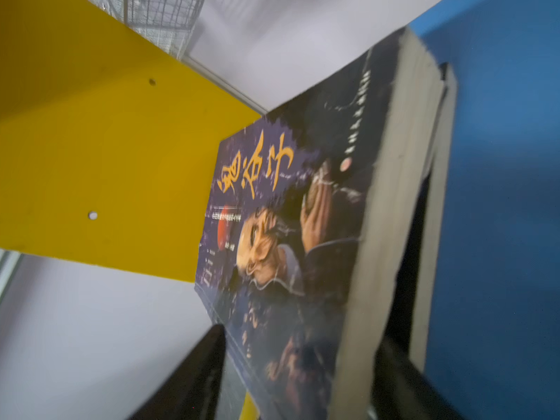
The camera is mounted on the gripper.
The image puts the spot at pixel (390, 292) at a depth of 7.8 cm.
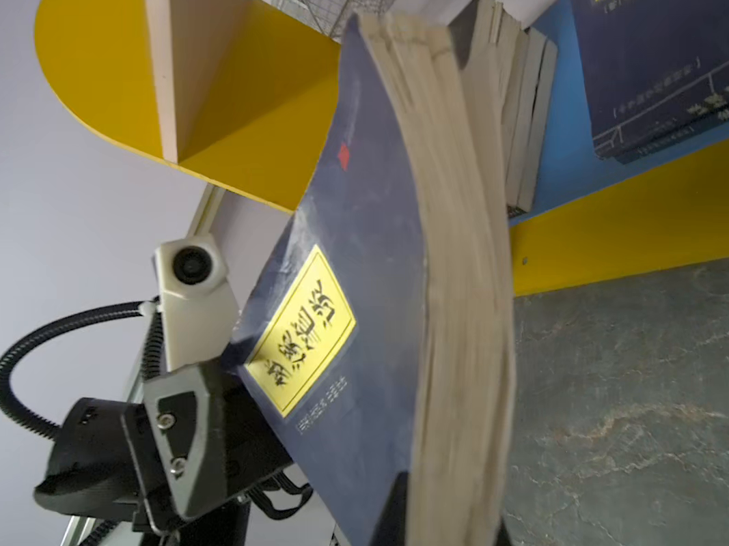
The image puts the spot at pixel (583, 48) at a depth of 24.2 cm.
